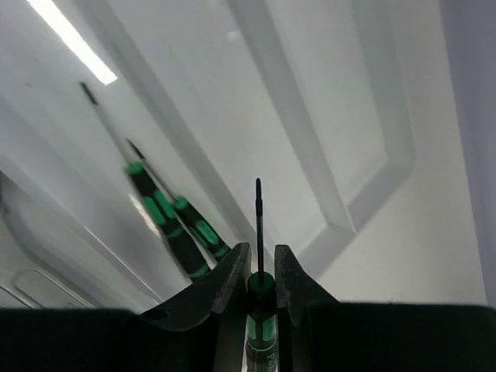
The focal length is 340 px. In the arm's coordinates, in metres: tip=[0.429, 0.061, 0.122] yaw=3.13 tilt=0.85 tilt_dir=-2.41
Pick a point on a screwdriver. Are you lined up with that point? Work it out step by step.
Screwdriver: pixel (260, 332)
Where the gripper would land if it went straight down: (172, 200)
Gap right in the image: about -0.018 m, after correcting for the viewing angle (in raw pixels, the point is right of the landing spot)
Gap up in the image: about -0.020 m
Image right, in the arm's axes = (cos(yaw), sin(yaw)) = (cos(3.13), sin(3.13)) = (-1.000, 0.012)
Image up, in the arm's axes = (-sin(yaw), cos(yaw)) = (-0.012, -1.000)
Move = gap right * image right + gap up * image up = -0.018 * (-1.000, 0.012) + (-0.020) * (-0.012, -1.000) = (0.018, 0.020) m
Target = tip + move = (0.429, 0.061) + (0.018, 0.020) = (0.447, 0.081) m
Length of the move = sqrt(0.018^2 + 0.020^2) = 0.027 m
Lined up (within 0.02 m)? 0.027 >= 0.02, so no
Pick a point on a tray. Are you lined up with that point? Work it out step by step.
Tray: pixel (368, 165)
Where the gripper would land if it went straight down: (172, 200)
Gap right in the image: about 0.208 m
Gap up in the image: about -0.005 m, after correcting for the viewing angle (in raw pixels, the point is above the landing spot)
Image right, in the arm's axes = (cos(yaw), sin(yaw)) = (cos(3.13), sin(3.13)) = (-1.000, 0.012)
Image up, in the arm's axes = (-sin(yaw), cos(yaw)) = (-0.012, -1.000)
Move = gap right * image right + gap up * image up = 0.208 * (-1.000, 0.012) + (-0.005) * (-0.012, -1.000) = (-0.208, 0.007) m
Target = tip + move = (0.429, 0.061) + (-0.208, 0.007) = (0.221, 0.068) m
Length of the move = sqrt((-0.208)^2 + 0.007^2) = 0.208 m
Lined up (within 0.02 m)? 0.208 >= 0.02, so no
